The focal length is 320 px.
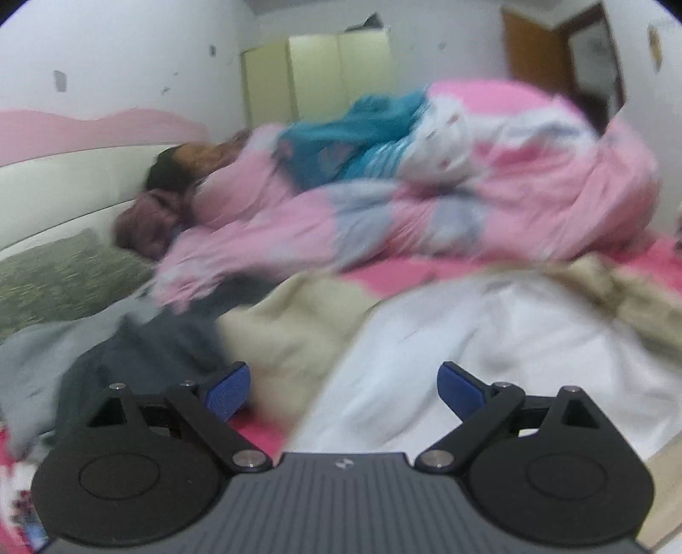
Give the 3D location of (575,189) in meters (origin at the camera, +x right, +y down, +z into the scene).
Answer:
(0.526, -0.233, 0.553)

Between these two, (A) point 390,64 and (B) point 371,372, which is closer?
(B) point 371,372

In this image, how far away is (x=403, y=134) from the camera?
0.783 meters

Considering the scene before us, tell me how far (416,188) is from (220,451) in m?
0.792

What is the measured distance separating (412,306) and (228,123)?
189.9cm

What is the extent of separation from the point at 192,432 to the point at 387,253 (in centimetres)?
65.4

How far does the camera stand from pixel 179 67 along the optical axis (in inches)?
44.13

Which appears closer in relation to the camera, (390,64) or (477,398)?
(477,398)

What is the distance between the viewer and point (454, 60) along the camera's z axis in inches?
77.73

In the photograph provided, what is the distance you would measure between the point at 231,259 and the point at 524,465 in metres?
0.554

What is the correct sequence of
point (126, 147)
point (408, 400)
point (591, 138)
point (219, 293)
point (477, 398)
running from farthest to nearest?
point (126, 147) → point (591, 138) → point (219, 293) → point (408, 400) → point (477, 398)

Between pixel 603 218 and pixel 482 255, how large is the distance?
0.291 m

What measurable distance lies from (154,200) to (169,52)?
3.256 feet

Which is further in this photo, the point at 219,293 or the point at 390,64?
the point at 390,64

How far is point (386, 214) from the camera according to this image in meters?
0.684

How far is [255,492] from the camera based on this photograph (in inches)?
1.94

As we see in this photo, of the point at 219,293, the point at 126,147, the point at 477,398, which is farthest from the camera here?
the point at 126,147

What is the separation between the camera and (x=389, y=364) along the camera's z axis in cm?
26.8

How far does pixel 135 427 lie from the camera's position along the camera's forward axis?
0.063m

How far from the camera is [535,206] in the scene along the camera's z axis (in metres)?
0.607

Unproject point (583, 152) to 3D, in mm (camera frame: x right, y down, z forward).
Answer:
(619, -360, 587)

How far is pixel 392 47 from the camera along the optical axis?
1991 millimetres

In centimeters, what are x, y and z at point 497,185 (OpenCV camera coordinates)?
(37.3, -25.8, 67.5)
